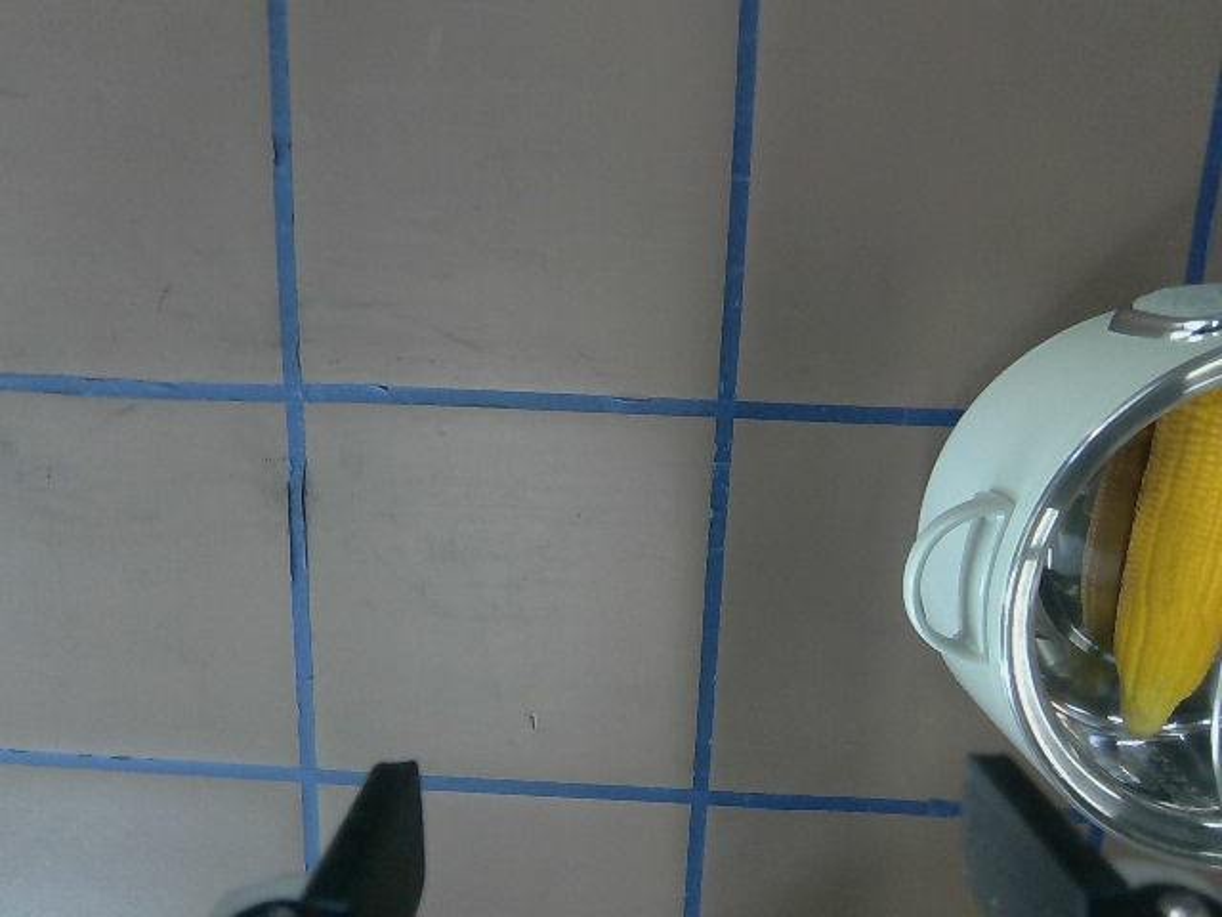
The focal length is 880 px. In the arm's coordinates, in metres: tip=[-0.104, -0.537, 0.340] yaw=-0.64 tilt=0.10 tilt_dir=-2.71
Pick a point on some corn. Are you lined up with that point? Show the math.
Corn: at (1169, 612)
Where the gripper would land: (667, 447)
Offset right in the image ≈ 0.239 m
Offset up in the image ≈ -0.066 m
Image right, in the arm's axes = (cos(yaw), sin(yaw)) = (cos(-0.64), sin(-0.64)) = (0.802, -0.597)
Image up, in the arm's axes = (-sin(yaw), cos(yaw)) = (0.597, 0.802)
Move = offset right × image right + offset up × image up = 0.239 × (0.802, -0.597) + (-0.066) × (0.597, 0.802) = (0.152, -0.196) m
New position = tip + move = (-0.104, -0.537) + (0.152, -0.196) = (0.048, -0.733) m
Length of the move = √(0.152² + (-0.196)²) = 0.248 m
Lined up (within 0.02 m)? 0.248 ≥ 0.02, so no
